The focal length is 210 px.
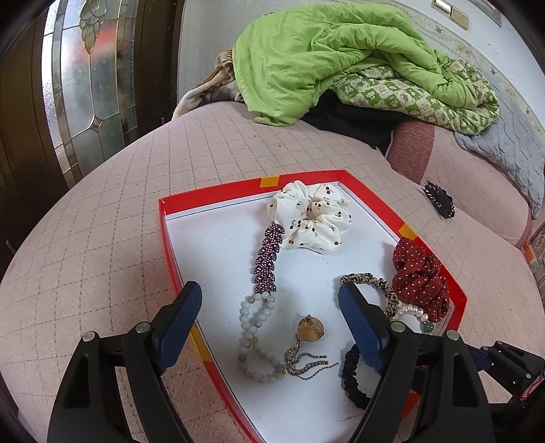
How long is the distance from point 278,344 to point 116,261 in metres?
0.162

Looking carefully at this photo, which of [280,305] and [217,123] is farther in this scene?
[217,123]

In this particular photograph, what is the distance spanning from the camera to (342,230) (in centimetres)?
20.4

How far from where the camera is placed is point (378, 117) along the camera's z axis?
44.4cm

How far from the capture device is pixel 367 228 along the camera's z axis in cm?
25.0

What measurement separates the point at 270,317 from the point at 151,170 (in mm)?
259

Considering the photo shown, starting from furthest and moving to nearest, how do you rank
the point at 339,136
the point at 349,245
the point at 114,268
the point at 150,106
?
the point at 150,106 > the point at 339,136 > the point at 349,245 > the point at 114,268

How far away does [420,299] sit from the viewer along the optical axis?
0.162 meters

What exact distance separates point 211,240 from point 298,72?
1.348 feet

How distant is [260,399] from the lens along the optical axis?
10.5 cm

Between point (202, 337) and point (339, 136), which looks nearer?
point (202, 337)

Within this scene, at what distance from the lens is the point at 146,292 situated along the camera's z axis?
0.478ft

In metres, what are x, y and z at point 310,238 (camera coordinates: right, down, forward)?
(0.036, 0.009, 0.189)

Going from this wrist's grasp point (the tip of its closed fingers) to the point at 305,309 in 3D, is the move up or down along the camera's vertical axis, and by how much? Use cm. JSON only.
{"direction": "down", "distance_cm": 3.1}

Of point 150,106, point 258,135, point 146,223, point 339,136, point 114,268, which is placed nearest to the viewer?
point 114,268

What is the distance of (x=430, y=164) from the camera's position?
0.424 m

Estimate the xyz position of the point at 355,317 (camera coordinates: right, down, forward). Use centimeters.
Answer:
(4.0, 4.2, 8.6)

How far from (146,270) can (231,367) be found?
0.110m

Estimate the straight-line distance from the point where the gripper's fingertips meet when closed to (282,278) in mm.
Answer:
47

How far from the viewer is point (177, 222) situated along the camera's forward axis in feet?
0.643

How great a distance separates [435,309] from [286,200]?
196mm

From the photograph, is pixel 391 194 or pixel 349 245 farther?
pixel 391 194

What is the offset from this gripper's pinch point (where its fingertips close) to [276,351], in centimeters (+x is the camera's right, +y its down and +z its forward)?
(0.4, 5.3, 0.0)

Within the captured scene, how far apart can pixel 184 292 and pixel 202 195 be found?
0.426 feet

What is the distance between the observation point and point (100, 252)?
0.159 m

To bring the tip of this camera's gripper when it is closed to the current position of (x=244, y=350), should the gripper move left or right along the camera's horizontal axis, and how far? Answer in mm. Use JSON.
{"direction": "left", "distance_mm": 19}

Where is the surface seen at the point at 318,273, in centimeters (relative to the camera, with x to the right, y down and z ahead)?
(4.4, 4.2, 18.7)
